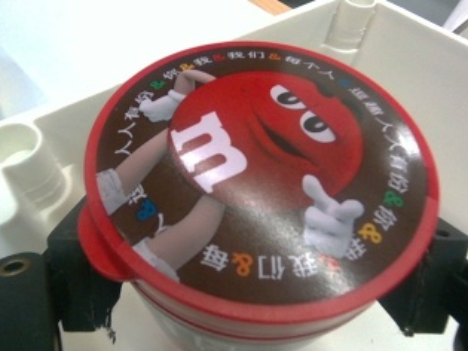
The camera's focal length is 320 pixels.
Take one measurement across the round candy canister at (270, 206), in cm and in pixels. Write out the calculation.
Actual size ~ 7.0 cm
Edge pixels: (132, 79), (372, 301)
Size in pixels = sqrt((372 - 132)**2 + (301 - 79)**2) = 327 px
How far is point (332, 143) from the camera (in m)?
0.071
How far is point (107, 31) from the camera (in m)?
0.272
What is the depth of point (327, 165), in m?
0.067
